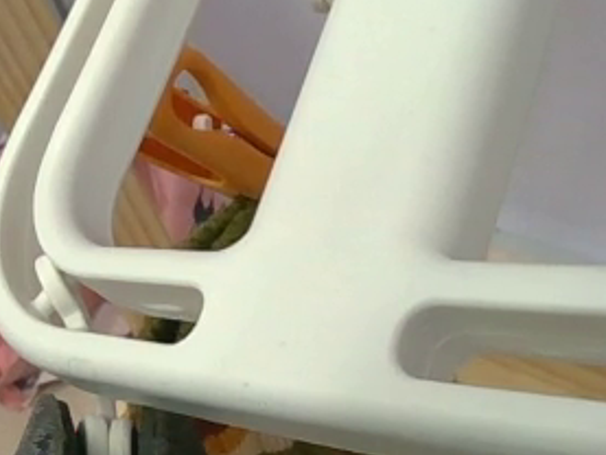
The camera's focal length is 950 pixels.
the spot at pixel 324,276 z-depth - 0.10 metres.
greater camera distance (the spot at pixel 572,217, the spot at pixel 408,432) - The spot at pixel 572,217.
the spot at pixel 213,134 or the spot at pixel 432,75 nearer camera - The spot at pixel 432,75.
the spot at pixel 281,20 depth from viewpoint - 0.74 metres.
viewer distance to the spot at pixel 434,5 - 0.12 metres.
